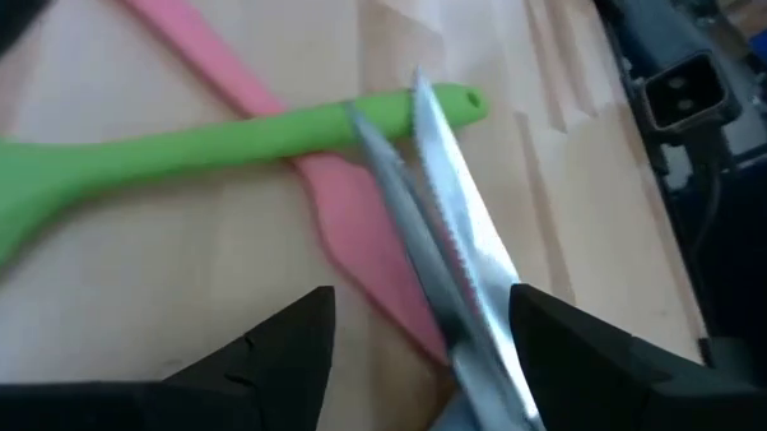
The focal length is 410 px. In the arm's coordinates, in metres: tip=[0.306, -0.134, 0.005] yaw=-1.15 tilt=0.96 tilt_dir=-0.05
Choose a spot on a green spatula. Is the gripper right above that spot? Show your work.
Green spatula: at (221, 140)
Spot straight below the gripper: (402, 316)
Error right in the picture ≈ -0.057 m
Error up in the picture ≈ 0.033 m
Picture right, in the arm's axes = (cos(yaw), sin(yaw)) = (cos(-1.15), sin(-1.15)) = (0.408, -0.913)
Picture up, in the arm's axes = (-sin(yaw), cos(yaw)) = (0.913, 0.408)
Move = error right · picture right + error up · picture up = -0.057 · (0.408, -0.913) + 0.033 · (0.913, 0.408) = (0.007, 0.066) m
New position = tip + move = (0.306, -0.134) + (0.007, 0.066) = (0.313, -0.068) m
Distance to move = √(0.007² + 0.066²) = 0.066 m
Lined up (within 0.02 m)? 0.066 ≥ 0.02, so no
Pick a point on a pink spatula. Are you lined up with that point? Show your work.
Pink spatula: at (342, 209)
Spot straight below the gripper: (402, 316)
Error right in the picture ≈ -0.022 m
Error up in the picture ≈ 0.027 m
Picture right, in the arm's axes = (cos(yaw), sin(yaw)) = (cos(-1.15), sin(-1.15)) = (0.408, -0.913)
Picture up, in the arm's axes = (-sin(yaw), cos(yaw)) = (0.913, 0.408)
Move = error right · picture right + error up · picture up = -0.022 · (0.408, -0.913) + 0.027 · (0.913, 0.408) = (0.016, 0.031) m
New position = tip + move = (0.306, -0.134) + (0.016, 0.031) = (0.322, -0.103) m
Distance to move = √(0.016² + 0.031²) = 0.035 m
Lined up (within 0.02 m)? 0.035 ≥ 0.02, so no
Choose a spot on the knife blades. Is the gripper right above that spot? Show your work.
Knife blades: at (469, 293)
Spot straight below the gripper: (402, 316)
Error right in the picture ≈ 0.016 m
Error up in the picture ≈ 0.006 m
Picture right, in the arm's axes = (cos(yaw), sin(yaw)) = (cos(-1.15), sin(-1.15)) = (0.408, -0.913)
Picture up, in the arm's axes = (-sin(yaw), cos(yaw)) = (0.913, 0.408)
Move = error right · picture right + error up · picture up = 0.016 · (0.408, -0.913) + 0.006 · (0.913, 0.408) = (0.012, -0.012) m
New position = tip + move = (0.306, -0.134) + (0.012, -0.012) = (0.318, -0.146) m
Distance to move = √(0.012² + (-0.012)²) = 0.017 m
Lined up (within 0.02 m)? 0.017 < 0.02, so yes
